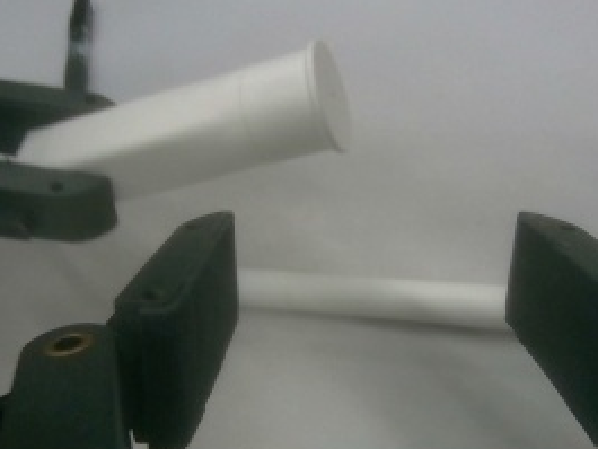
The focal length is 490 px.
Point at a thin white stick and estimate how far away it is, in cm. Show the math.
Position in the image: (373, 301)
Edge pixels: (372, 319), (376, 278)
Size in pixels = sqrt((376 - 372)^2 + (319 - 278)^2) = 41 px
True size: about 1.3 cm
Depth = focal length * true size / size in pixels = 490 * 1.3 / 41 = 15.5 cm
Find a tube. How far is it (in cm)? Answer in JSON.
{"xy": [204, 129], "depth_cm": 11.6}
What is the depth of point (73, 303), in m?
0.194
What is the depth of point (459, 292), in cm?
15.3
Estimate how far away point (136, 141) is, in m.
0.120
